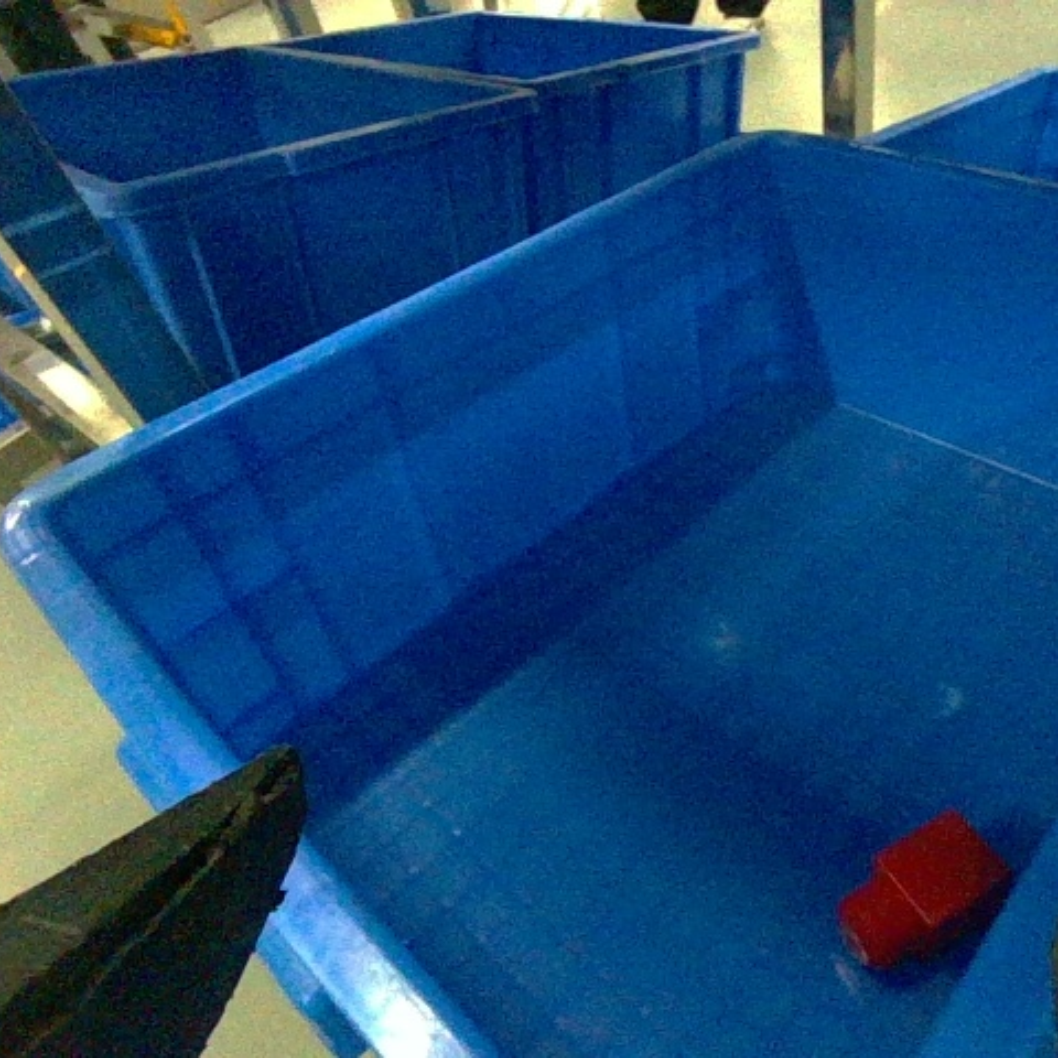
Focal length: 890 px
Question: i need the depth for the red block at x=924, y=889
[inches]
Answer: 12.2

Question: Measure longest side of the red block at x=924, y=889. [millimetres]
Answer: 63

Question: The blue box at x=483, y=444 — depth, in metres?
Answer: 0.430

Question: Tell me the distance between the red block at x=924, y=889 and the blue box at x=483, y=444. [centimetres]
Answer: 27.4

